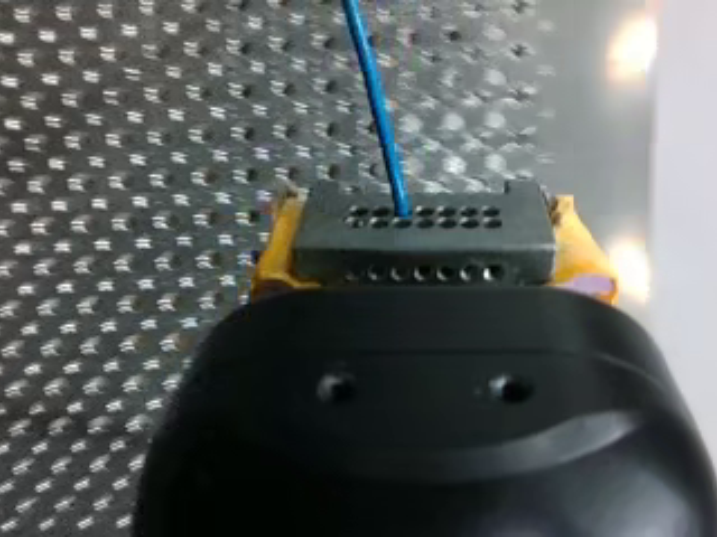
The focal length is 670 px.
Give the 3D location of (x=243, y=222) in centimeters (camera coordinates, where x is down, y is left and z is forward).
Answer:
(-2.2, 5.6, 33.0)

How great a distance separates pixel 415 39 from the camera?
315 millimetres

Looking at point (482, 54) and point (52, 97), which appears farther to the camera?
point (52, 97)

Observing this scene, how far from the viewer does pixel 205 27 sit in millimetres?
323

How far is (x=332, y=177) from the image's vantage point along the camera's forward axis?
0.324 metres

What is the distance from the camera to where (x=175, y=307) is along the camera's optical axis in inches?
13.22

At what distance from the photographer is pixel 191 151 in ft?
1.079

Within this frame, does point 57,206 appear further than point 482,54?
Yes

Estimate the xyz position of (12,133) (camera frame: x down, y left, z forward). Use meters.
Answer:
(-0.065, 0.166, 0.336)

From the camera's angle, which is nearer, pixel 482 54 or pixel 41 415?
pixel 482 54

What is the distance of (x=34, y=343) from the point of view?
34.4 cm

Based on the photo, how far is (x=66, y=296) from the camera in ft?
1.117

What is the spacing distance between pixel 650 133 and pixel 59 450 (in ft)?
1.077

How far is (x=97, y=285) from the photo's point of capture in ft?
1.111

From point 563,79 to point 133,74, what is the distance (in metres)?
0.203

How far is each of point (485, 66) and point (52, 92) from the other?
0.206 metres
